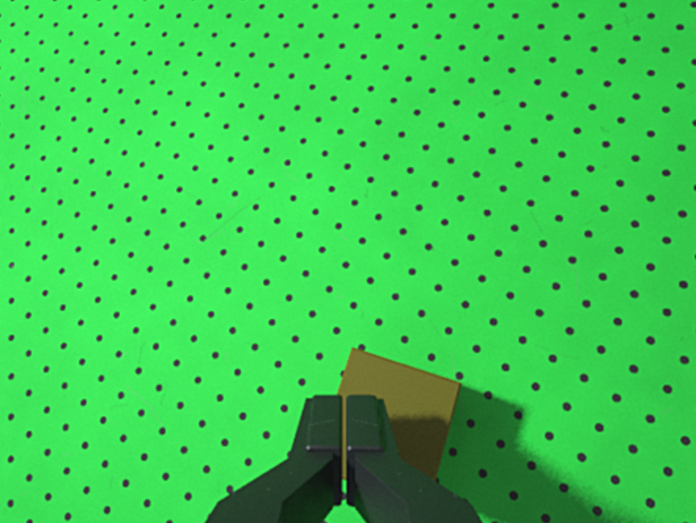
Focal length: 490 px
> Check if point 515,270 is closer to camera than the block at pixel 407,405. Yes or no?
No
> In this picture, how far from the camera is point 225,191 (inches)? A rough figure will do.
10 inches
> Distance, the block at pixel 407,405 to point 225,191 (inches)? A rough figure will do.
5 inches
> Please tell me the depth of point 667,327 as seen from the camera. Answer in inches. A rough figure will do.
8 inches
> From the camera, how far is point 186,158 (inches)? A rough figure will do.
10 inches
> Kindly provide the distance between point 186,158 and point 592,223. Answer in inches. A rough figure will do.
8 inches
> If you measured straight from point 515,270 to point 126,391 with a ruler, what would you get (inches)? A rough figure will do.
7 inches
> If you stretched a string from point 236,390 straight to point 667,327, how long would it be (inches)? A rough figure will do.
7 inches
